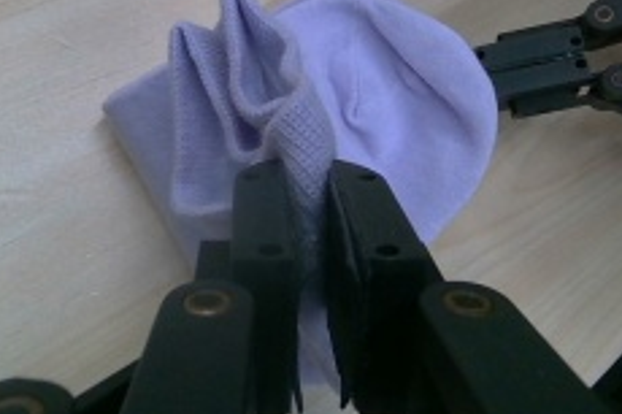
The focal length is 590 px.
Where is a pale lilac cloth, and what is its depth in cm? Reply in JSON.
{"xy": [347, 101], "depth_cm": 18.5}
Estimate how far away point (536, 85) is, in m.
0.178
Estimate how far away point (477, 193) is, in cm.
20.3
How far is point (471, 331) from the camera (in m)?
0.062
